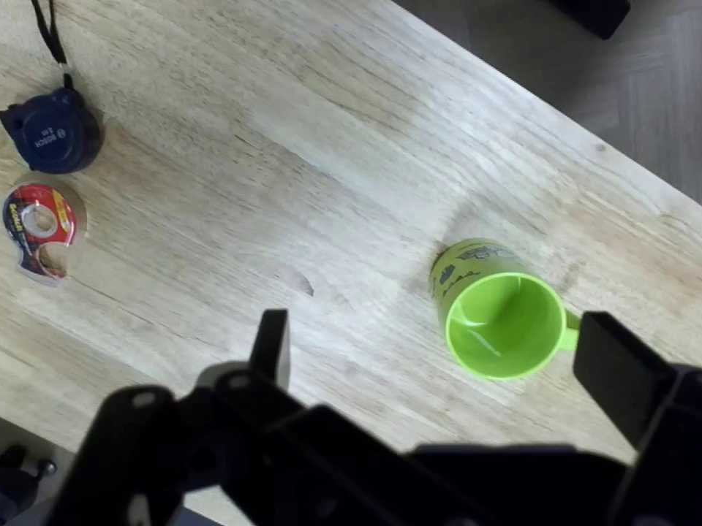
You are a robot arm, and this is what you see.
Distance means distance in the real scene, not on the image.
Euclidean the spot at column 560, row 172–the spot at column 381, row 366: 23 centimeters
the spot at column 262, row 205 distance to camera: 46 centimeters
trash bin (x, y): No trash bin in this image
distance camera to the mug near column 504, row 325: 47 centimeters
